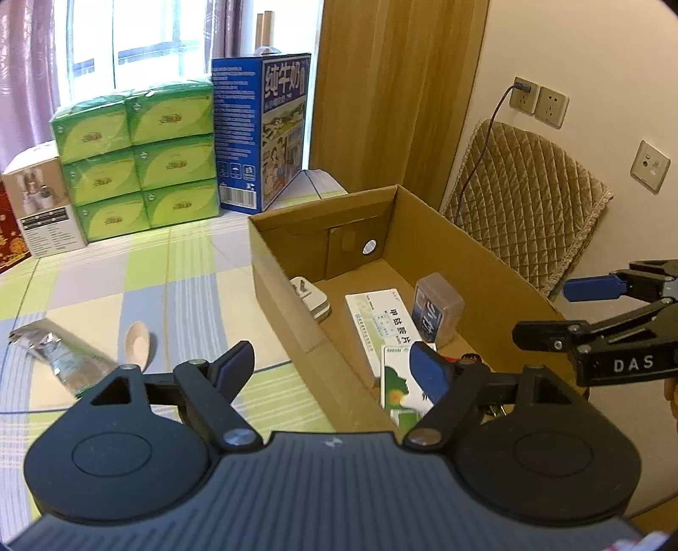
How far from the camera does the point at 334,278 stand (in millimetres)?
456

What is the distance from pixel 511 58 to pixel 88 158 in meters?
0.985

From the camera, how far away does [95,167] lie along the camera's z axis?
0.376 m

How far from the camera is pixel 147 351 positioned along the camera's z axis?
318mm

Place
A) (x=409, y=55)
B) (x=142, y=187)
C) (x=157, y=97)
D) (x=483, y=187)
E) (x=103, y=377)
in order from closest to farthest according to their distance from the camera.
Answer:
1. (x=103, y=377)
2. (x=157, y=97)
3. (x=142, y=187)
4. (x=409, y=55)
5. (x=483, y=187)

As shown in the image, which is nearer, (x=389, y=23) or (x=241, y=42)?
(x=389, y=23)

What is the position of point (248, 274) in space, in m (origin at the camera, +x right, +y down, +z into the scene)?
(-0.123, 0.007, 0.448)

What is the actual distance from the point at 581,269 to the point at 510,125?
416 mm

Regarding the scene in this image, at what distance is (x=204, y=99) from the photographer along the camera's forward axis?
393mm

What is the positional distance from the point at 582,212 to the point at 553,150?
16.5 centimetres

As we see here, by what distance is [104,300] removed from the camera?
371 millimetres

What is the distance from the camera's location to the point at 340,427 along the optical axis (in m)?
0.269

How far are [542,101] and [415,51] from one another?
0.348 metres

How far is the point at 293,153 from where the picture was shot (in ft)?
2.061

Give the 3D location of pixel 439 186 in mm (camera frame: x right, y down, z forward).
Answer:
(351, -275, 982)

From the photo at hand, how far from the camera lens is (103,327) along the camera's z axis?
339 mm

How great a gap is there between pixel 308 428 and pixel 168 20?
10.567 feet

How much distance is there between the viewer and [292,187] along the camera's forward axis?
2.141 ft

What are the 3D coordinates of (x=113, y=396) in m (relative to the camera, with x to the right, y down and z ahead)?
(-0.065, 0.038, 0.072)

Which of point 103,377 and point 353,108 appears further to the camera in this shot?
point 353,108

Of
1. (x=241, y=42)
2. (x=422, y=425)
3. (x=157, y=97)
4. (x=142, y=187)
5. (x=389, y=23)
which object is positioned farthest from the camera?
(x=241, y=42)

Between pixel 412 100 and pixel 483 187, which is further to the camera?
pixel 483 187

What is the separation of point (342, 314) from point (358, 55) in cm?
55.6
